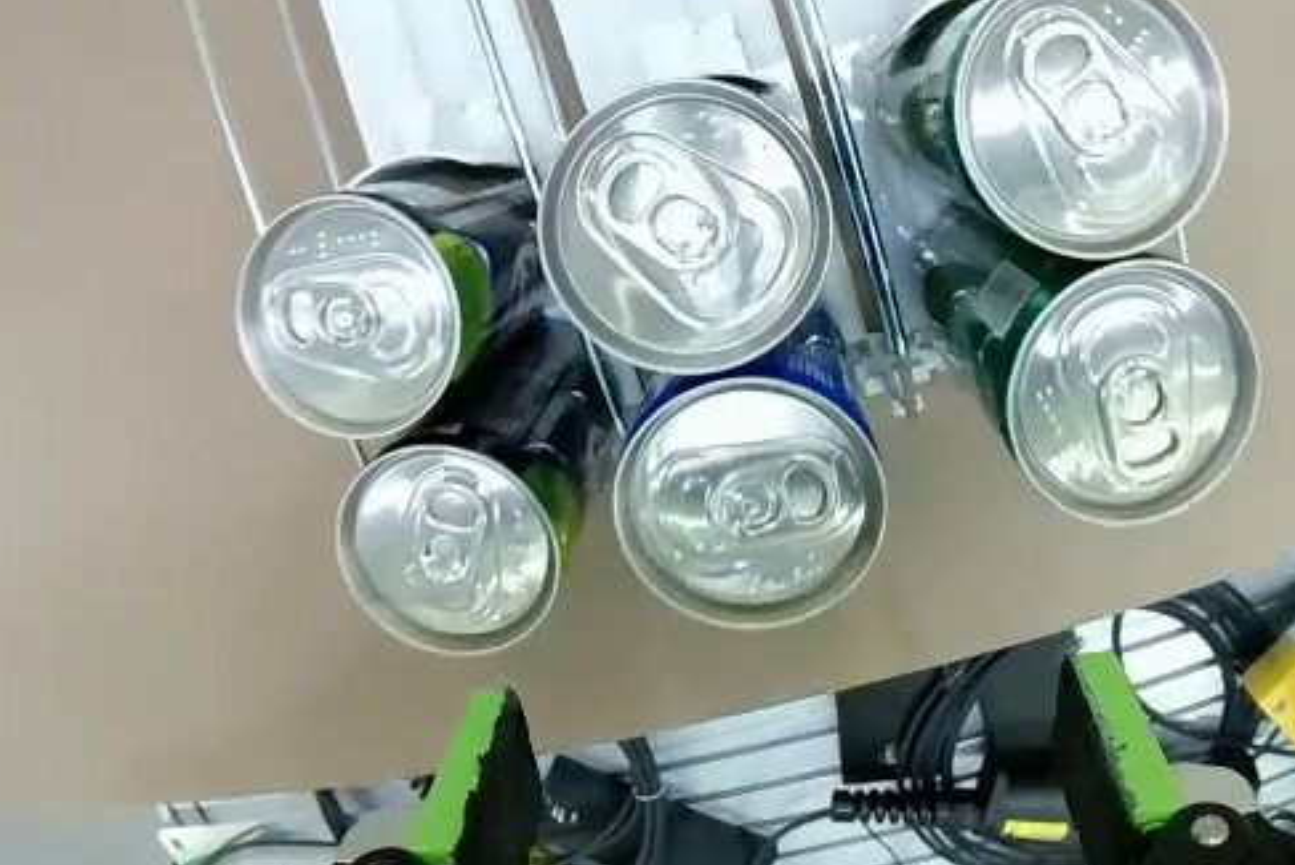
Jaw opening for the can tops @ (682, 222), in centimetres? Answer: Roughly 5.0 cm.
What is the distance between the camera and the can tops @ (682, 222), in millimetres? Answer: Depth: 162 mm.
